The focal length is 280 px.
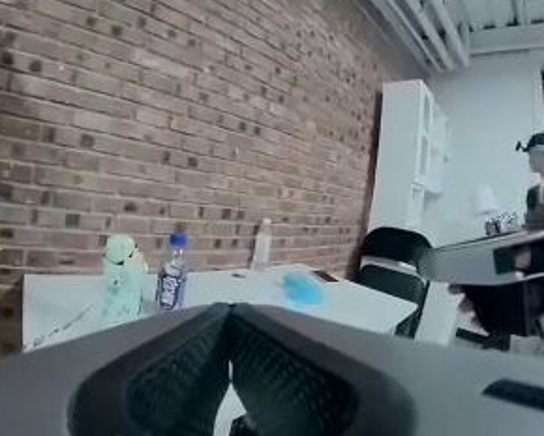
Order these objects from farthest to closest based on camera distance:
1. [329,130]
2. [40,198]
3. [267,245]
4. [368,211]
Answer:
[368,211], [329,130], [267,245], [40,198]

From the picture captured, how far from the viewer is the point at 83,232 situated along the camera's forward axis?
0.714 m

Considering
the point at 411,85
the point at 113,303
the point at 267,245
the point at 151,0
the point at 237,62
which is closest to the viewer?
the point at 113,303

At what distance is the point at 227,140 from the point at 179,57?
0.349 meters

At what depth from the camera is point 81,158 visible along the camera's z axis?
666 mm

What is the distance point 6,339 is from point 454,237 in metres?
2.987

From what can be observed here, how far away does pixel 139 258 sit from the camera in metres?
0.499

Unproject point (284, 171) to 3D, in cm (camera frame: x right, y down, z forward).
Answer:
(5.8, -20.5, 127.4)

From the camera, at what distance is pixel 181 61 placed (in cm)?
81.2

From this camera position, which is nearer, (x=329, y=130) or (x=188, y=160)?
(x=188, y=160)

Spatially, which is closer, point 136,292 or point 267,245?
point 136,292

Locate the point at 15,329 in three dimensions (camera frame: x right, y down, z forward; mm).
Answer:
(-714, 362, 613)

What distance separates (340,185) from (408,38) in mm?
1643

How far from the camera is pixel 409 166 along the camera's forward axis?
1662 millimetres

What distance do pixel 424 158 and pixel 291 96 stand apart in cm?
107.8

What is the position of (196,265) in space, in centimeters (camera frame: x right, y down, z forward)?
(-27.6, 18.3, 103.1)

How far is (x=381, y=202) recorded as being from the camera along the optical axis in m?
1.768

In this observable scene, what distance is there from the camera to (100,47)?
2.033 ft

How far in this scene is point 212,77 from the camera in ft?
2.996

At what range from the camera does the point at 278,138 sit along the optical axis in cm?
120.8

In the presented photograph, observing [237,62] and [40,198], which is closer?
[40,198]

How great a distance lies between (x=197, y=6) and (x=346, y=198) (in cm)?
130.1

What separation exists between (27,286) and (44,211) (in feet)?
0.680
